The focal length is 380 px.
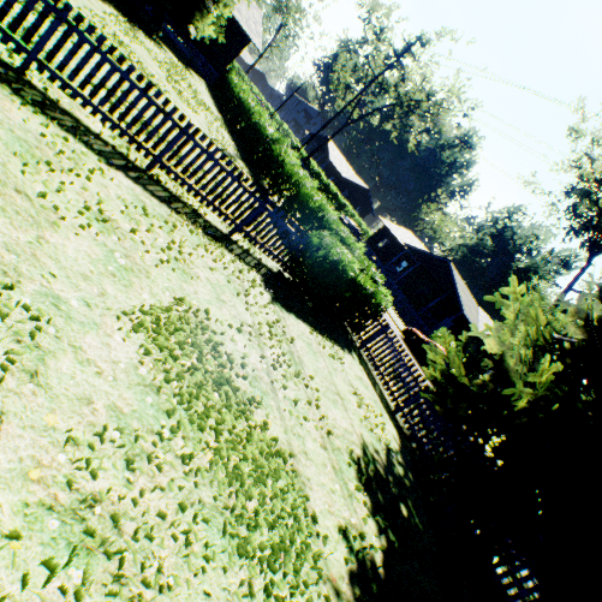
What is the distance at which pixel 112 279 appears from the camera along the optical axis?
4.68 metres

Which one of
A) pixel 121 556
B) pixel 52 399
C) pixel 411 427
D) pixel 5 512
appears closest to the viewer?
pixel 5 512

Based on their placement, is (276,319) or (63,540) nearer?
(63,540)

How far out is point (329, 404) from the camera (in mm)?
7937

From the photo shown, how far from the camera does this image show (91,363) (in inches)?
143

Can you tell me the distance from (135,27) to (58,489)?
74.3ft

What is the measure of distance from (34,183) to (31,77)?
309 cm

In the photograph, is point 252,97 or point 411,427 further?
point 252,97

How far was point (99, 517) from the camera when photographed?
9.20 feet

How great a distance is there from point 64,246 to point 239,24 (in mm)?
29007

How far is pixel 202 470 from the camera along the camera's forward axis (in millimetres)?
3884

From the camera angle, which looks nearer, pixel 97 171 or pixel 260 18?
pixel 97 171

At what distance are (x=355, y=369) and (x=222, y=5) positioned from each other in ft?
79.6

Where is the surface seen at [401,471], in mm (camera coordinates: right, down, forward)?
(2272, 3850, 8915)

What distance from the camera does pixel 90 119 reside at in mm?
7166

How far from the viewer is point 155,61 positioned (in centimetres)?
1675

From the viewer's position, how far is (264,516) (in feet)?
13.9

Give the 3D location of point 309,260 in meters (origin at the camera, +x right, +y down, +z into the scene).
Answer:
(0.22, -1.13, 10.54)

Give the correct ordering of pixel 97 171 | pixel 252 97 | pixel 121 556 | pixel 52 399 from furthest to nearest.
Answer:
pixel 252 97 → pixel 97 171 → pixel 52 399 → pixel 121 556

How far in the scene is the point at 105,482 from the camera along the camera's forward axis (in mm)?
3024

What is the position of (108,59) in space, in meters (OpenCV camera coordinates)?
(-3.31, -4.17, 6.38)

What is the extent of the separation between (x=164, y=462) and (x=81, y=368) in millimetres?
1164

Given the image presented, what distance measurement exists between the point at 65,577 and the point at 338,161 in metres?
69.9
